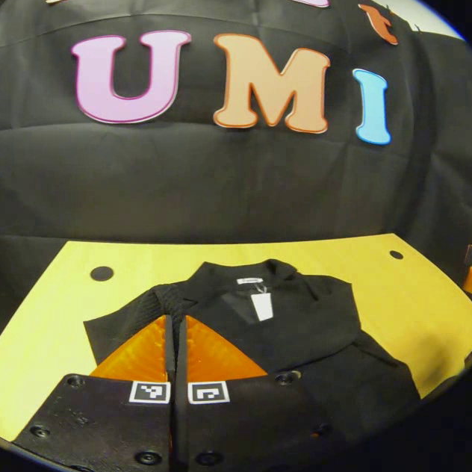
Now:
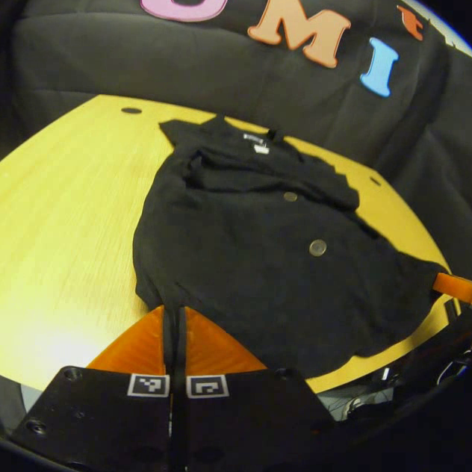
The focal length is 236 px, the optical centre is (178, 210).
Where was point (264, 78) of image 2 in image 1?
[249, 179]
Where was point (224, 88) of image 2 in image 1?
[204, 207]
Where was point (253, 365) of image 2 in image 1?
on the gripper
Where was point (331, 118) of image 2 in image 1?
[337, 198]
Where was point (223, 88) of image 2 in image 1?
[203, 207]
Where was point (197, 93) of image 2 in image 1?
[175, 222]
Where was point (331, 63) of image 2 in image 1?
[320, 127]
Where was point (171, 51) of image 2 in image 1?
[130, 174]
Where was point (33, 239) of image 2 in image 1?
out of view
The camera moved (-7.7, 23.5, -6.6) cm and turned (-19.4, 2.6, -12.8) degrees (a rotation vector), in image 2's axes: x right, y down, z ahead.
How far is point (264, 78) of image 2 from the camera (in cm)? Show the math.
In image 1: (249, 179)
Lens distortion: too large to triangulate
Estimated depth ≈ 60.3 cm
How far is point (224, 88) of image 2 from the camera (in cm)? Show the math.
In image 1: (204, 207)
Lens distortion: too large to triangulate
Estimated depth ≈ 64.3 cm
